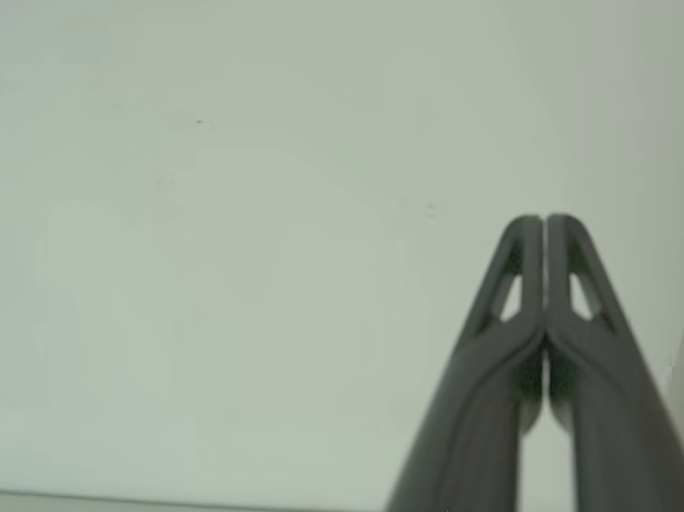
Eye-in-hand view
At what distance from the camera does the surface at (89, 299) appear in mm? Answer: About 937 millimetres.
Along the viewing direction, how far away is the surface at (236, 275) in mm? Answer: About 859 millimetres.
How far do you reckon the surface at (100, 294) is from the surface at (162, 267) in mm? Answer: About 102 millimetres.
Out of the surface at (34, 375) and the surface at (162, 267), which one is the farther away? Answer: The surface at (34, 375).
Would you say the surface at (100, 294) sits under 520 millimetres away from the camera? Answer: No.
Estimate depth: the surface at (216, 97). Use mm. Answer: About 708 millimetres.
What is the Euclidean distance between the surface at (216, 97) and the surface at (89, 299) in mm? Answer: About 358 millimetres.
